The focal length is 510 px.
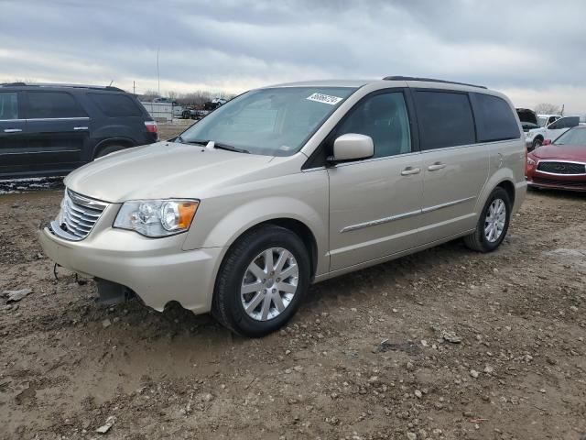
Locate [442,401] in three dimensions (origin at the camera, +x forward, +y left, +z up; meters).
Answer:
(2.81, -0.83, -1.01)

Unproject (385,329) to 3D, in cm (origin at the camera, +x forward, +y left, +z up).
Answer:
(364, -66, -79)

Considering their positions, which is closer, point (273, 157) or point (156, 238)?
point (156, 238)

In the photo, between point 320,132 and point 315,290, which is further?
point 315,290

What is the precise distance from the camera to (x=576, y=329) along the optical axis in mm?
3793

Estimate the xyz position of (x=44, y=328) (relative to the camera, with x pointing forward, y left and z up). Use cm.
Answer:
(354, 174, -76)

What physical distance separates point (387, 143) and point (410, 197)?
0.49 m

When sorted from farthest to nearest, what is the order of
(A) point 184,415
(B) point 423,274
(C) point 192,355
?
1. (B) point 423,274
2. (C) point 192,355
3. (A) point 184,415

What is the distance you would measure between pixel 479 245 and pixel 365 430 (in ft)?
11.0

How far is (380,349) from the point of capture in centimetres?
335

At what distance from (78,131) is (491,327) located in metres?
7.28

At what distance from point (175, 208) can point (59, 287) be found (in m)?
1.91

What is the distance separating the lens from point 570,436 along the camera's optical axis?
2.58 metres

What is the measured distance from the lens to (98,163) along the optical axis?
373 centimetres

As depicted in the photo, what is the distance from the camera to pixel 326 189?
355 centimetres

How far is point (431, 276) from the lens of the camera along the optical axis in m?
4.75

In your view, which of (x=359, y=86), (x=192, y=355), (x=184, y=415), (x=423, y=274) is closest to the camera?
(x=184, y=415)

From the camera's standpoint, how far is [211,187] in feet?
10.00

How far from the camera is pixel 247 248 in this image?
3.15 m

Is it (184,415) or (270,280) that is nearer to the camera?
(184,415)

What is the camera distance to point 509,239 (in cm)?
621

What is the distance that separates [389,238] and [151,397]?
7.30 ft

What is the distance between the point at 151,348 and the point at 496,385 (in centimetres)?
215
